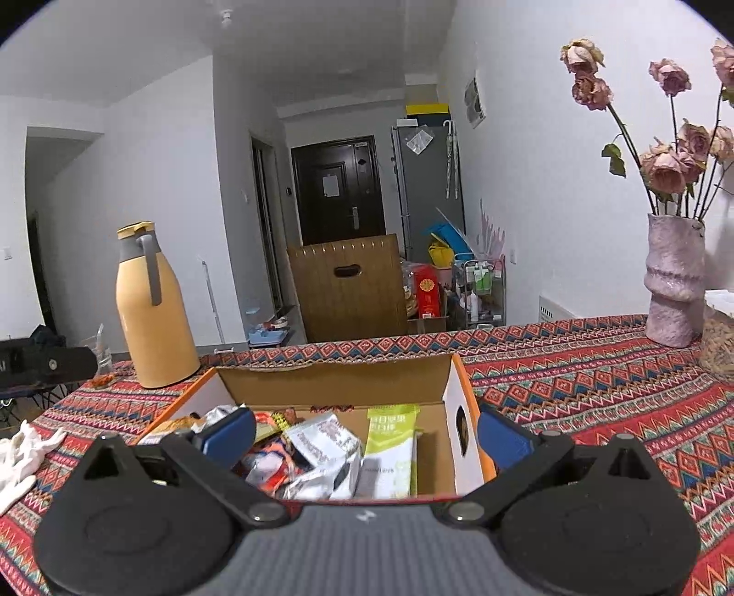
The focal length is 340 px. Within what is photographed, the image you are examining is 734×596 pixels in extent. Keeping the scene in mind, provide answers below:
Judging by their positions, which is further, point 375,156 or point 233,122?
point 375,156

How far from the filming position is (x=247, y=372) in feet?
1.441

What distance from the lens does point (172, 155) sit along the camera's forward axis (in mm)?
2301

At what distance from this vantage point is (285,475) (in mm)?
291

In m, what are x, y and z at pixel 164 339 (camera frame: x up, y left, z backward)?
(-0.016, 0.374, -0.549)

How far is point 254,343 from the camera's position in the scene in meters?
2.770

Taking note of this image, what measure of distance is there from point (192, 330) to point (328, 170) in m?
2.899

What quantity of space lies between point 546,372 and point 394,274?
79.2 cm

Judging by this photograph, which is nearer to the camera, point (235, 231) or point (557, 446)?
point (557, 446)

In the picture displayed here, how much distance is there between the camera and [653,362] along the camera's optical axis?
0.412m

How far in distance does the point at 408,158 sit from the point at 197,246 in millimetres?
1965

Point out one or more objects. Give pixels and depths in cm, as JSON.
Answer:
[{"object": "green-and-white packet", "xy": [392, 451], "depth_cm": 28.7}, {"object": "yellow thermos jug", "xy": [153, 306], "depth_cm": 52.3}, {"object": "open cardboard box", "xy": [330, 385], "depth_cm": 43.0}, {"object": "silver packet", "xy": [321, 440], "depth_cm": 33.9}]

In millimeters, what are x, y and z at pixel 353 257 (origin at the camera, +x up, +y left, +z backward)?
(256, 52, -1177)

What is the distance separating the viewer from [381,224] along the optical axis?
4.611m

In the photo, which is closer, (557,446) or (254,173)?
(557,446)

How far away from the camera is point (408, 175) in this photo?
107.87 inches

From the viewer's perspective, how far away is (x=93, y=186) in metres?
2.362

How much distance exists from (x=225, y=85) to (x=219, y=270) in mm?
1775
